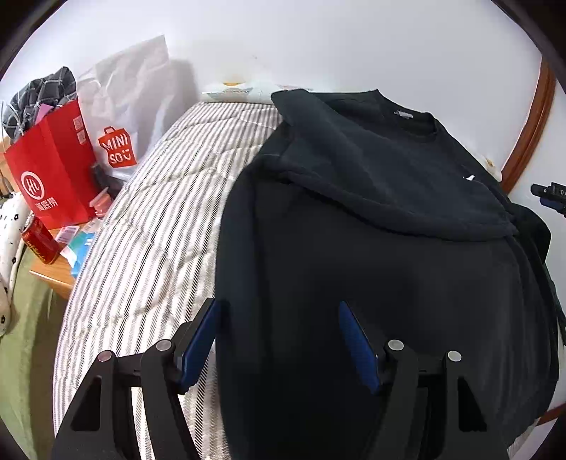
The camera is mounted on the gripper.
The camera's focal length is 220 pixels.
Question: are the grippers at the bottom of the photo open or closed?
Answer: they're open

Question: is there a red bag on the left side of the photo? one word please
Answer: yes

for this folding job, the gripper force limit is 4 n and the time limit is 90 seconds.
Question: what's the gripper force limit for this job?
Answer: 4 n

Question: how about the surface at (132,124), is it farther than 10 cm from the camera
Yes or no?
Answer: yes

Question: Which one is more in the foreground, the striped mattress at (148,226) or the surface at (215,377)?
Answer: the surface at (215,377)

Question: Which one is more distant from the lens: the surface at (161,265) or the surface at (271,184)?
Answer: the surface at (271,184)

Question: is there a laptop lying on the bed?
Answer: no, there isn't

